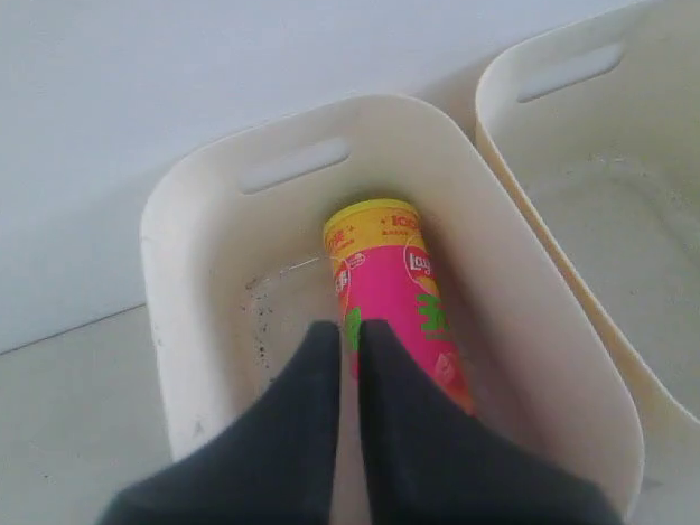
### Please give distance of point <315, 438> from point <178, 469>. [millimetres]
17

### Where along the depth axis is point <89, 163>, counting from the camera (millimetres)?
308

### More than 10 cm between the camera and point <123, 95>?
Yep

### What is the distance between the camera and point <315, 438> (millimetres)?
72

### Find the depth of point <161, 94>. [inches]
11.2

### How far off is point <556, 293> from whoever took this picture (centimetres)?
25.1

